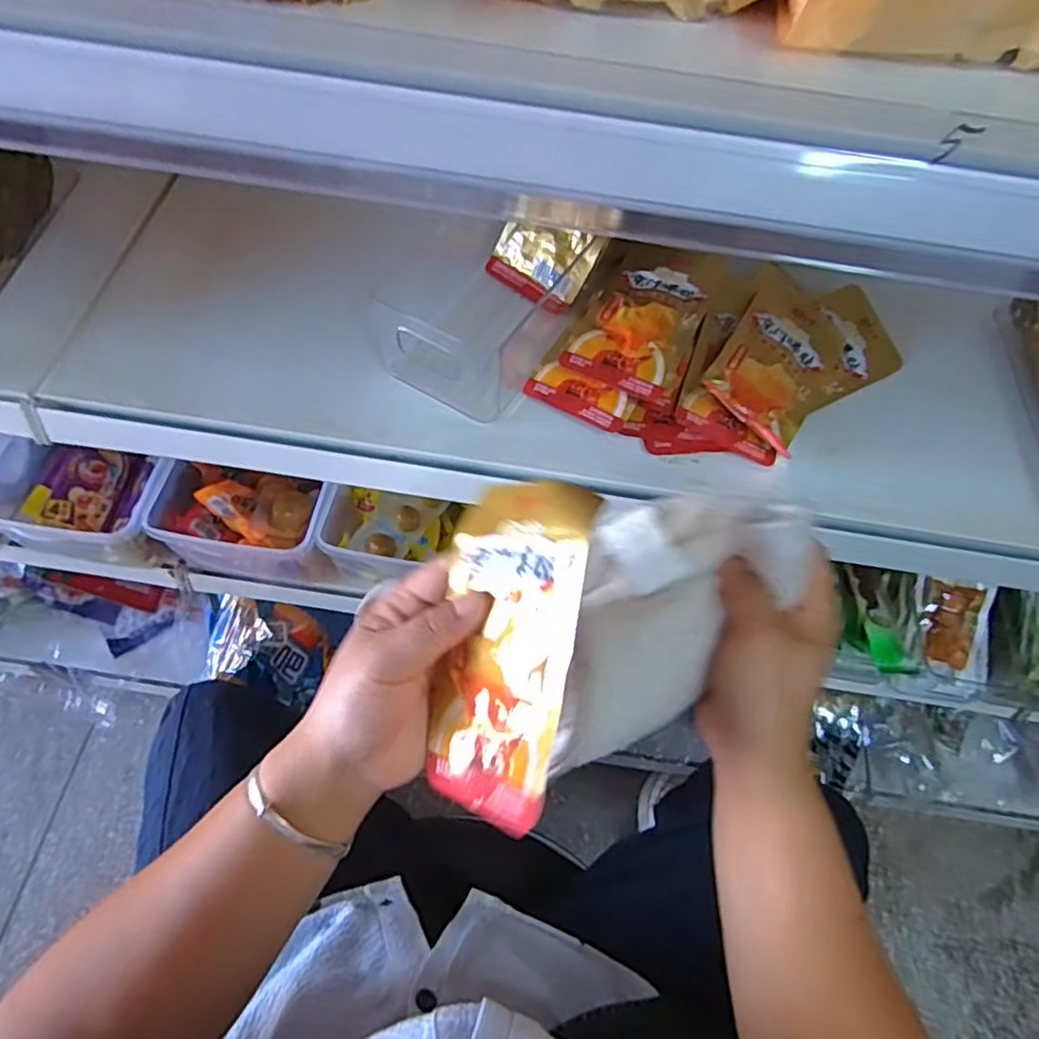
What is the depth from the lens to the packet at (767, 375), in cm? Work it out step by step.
Opposite edges: (813, 300), (741, 422)
Actual span across the view ≈ 10.7 cm
Apparent span = √((813 - 741)² + (422 - 300)²) = 142 px
Focal length ≈ 660 px
Distance from the camera = focal length · actual span / apparent span = 660 · 10.7 / 142 = 49.7 cm
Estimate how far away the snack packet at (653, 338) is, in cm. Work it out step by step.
Opposite edges: (695, 254), (633, 396)
Actual span across the view ≈ 11.6 cm
Apparent span = √((695 - 633)² + (396 - 254)²) = 155 px
Distance from the camera = focal length · actual span / apparent span = 660 · 11.6 / 155 = 49.4 cm
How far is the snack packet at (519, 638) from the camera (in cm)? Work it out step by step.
Opposite edges: (535, 481), (471, 812)
Actual span across the view ≈ 15.3 cm
Apparent span = √((535 - 471)² + (812 - 481)²) = 337 px
Distance from the camera = focal length · actual span / apparent span = 660 · 15.3 / 337 = 30.0 cm
